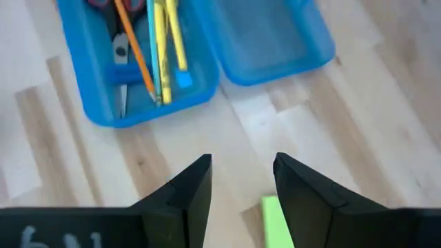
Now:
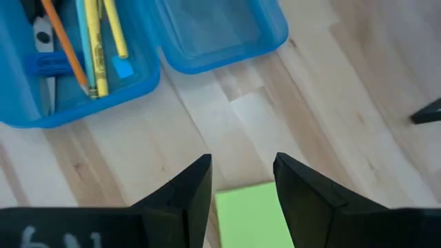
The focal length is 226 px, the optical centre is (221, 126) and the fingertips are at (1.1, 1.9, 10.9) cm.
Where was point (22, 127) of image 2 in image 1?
[101, 125]
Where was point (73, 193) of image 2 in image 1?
[136, 187]
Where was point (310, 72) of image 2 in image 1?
[354, 88]
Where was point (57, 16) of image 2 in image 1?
[134, 34]
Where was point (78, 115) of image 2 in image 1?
[145, 118]
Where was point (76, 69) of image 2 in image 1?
[146, 78]
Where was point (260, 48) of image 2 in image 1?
[307, 65]
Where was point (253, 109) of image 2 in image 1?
[299, 121]
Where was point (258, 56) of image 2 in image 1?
[304, 72]
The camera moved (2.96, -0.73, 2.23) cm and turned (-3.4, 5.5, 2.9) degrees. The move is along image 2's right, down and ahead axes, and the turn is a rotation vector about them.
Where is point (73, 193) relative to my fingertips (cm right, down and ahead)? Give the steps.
Match in image 1: (136, 187)
Lens distortion: small
With the camera's turn undone = (136, 187) rotated by (3.4, -5.5, -2.9) degrees = (115, 180)
Shift in x = 115 - 73 = 42 px
Pixels from centre = 115 - 221 = -106 px
Depth = (focal length * move right - pixels from centre * move ahead) / shift = (226 * 2.96 - (-106) * 2.23) / 42 = (668.96 - (-236.38)) / 42 = 905.34 / 42 = 21.6 cm
Right of the camera: about -14.4 cm
Down from the camera: about 6.4 cm
From the fingertips = (right, down, depth) - fingertips = (-14.4, 6.4, 21.6) - (1.1, 1.9, 10.9) = (-15.5, 4.5, 10.7) cm
If I closed now, would that point be between the fingertips? no
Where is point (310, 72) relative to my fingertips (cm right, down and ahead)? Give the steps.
Match in image 1: (354, 88)
Lens distortion: small, but the point shifts too little to triangulate reliably
Estimated depth: about 25.9 cm
Right of the camera = (x - centre x) * depth / focal length = (310 - 221) * 25.9 / 226 = 10.2 cm
Down from the camera = (y - centre y) * depth / focal length = (72 - 126) * 25.9 / 226 = -6.2 cm
From the fingertips = (right, down, depth) - fingertips = (10.2, -6.2, 25.9) - (1.1, 1.9, 10.9) = (9.1, -8.1, 15.0) cm
If I closed now, would that point be between the fingertips? no
